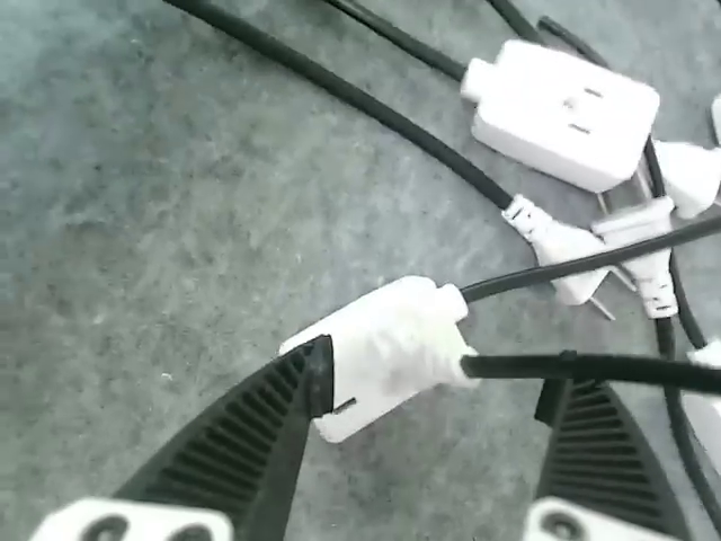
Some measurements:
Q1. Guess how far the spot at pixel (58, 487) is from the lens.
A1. 145 mm

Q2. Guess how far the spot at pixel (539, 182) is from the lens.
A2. 175 mm

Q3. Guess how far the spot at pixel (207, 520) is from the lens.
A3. 74 mm

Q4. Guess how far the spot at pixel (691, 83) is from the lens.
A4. 187 mm

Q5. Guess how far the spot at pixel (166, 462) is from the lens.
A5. 86 mm

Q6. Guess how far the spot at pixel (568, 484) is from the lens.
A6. 83 mm

